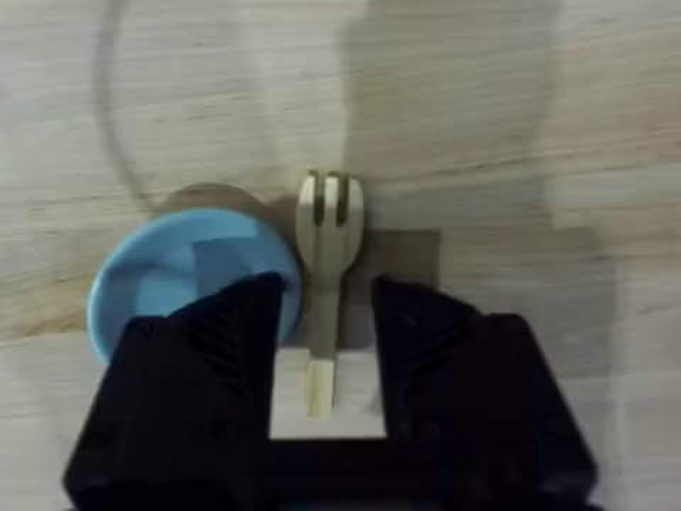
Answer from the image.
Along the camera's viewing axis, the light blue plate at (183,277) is 8 inches out.
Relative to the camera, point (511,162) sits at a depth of 7 inches.
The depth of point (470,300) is 8 inches.
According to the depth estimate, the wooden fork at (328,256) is 8 inches from the camera.
